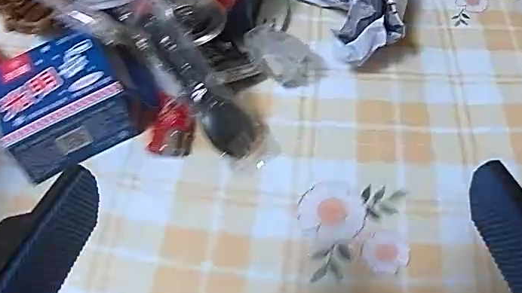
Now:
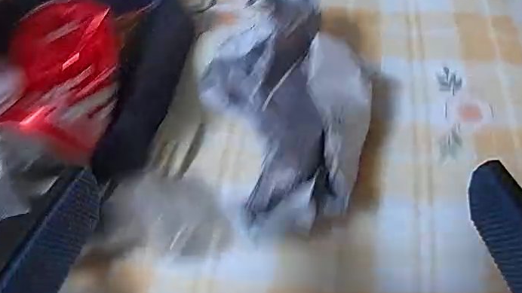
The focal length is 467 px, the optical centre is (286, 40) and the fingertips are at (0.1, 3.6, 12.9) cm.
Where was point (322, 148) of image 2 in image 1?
[385, 0]
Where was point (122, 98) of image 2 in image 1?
out of view
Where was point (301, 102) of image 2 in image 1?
out of view
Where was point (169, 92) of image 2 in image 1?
out of view
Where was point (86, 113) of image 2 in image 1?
out of view
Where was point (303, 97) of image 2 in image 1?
out of view
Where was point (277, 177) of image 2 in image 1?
[361, 13]
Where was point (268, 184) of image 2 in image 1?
[354, 18]
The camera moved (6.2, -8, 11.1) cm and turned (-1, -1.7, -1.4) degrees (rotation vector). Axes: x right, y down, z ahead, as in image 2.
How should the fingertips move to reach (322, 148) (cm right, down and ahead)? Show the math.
In image 1: (385, 0)
Lens distortion: small
Corrected for the turn = (385, 0) rotated by (1, 1.7, 1.4) degrees = (401, -6)
Disparity in y = -6 - 148 = -154 px
Pixels from centre = -6 - 40 = -46 px
Depth = (focal length · move down - pixels from centre · move ahead) / disparity = (467 · (-8) - (-46) · 11.1) / (-154) = (-3736 - (-510.6)) / (-154) = -3225.4 / (-154) = 20.9 cm
Right of the camera = (x - centre x) · depth / focal length = (322 - 286) · 20.9 / 467 = 1.6 cm
Down from the camera = (y - centre y) · depth / focal length = (148 - 40) · 20.9 / 467 = 4.8 cm
Offset = (right, down, depth) - fingertips = (1.6, 4.8, 20.9) - (0.1, 3.6, 12.9) = (1.5, 1.2, 8.0) cm
Would closing now pinch that exact spot? no
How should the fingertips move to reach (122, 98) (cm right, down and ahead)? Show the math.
In image 1: out of view, so can't triangulate
Depth ≈ 22.6 cm
Right of the camera ≈ -8.3 cm
Down from the camera ≈ 2.9 cm
Offset = (right, down, depth) - fingertips = (-8.3, 2.9, 22.6) - (0.1, 3.6, 12.9) = (-8.4, -0.7, 9.7) cm
Would closing now pinch that exact spot? no
